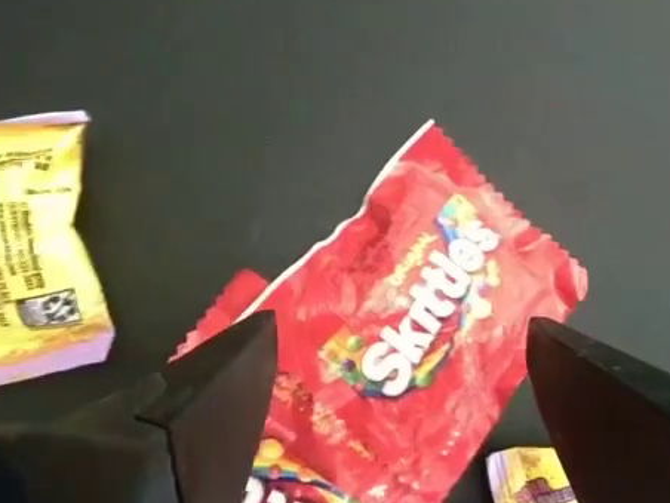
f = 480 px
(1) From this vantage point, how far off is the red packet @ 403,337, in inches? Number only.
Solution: 5.1
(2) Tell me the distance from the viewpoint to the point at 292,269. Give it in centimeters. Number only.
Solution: 13.1
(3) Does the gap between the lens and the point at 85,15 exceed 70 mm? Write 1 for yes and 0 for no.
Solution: 1
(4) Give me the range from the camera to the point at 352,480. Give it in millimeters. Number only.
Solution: 124
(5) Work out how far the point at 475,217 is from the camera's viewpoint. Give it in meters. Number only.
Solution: 0.140
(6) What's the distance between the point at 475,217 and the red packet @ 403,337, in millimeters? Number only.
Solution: 42
